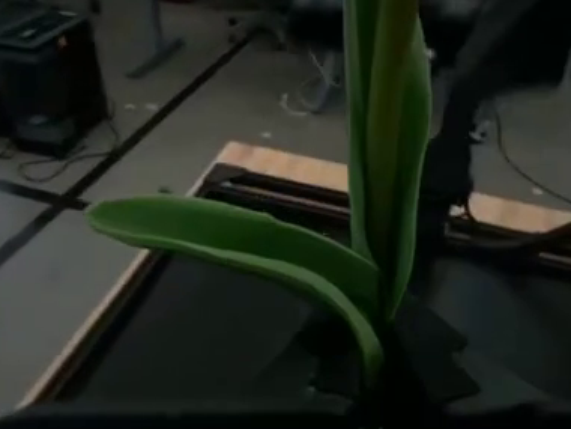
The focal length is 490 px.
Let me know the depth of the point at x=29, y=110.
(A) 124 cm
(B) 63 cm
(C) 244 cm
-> C
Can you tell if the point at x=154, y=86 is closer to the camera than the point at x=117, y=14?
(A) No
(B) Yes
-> B
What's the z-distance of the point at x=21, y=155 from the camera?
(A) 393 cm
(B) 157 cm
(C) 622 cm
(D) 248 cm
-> D
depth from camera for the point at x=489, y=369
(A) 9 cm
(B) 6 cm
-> B
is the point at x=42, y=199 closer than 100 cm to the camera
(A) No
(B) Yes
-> A
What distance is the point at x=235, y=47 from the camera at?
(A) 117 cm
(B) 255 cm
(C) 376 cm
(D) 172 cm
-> C
